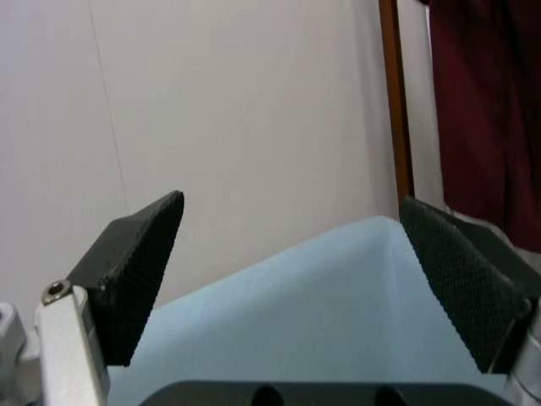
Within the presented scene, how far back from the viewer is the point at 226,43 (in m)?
0.635

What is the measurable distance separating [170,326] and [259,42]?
0.524 m

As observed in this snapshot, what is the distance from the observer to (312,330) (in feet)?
1.960

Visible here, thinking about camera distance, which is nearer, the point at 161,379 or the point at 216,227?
the point at 161,379

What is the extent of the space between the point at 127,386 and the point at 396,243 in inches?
25.12

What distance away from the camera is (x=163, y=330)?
19.25 inches

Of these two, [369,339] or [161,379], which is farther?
[369,339]

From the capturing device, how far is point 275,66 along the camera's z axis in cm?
69.7

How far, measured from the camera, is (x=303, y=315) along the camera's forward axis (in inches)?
23.25

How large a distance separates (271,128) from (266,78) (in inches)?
3.67

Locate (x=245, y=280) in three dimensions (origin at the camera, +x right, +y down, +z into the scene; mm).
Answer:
(-47, 117, 574)

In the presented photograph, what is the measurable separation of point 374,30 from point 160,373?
3.043ft

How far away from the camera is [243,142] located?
2.170ft

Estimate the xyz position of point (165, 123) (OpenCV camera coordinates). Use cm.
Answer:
(-22.2, -13.2, 58.9)

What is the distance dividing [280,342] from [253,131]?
367 millimetres

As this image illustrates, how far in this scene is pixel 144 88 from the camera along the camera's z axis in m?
0.587

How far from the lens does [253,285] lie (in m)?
0.568

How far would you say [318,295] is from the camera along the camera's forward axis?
61.1 centimetres

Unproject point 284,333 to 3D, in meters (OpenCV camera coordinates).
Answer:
(0.034, 0.199, 0.567)

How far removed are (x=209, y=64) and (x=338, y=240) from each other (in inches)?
17.10
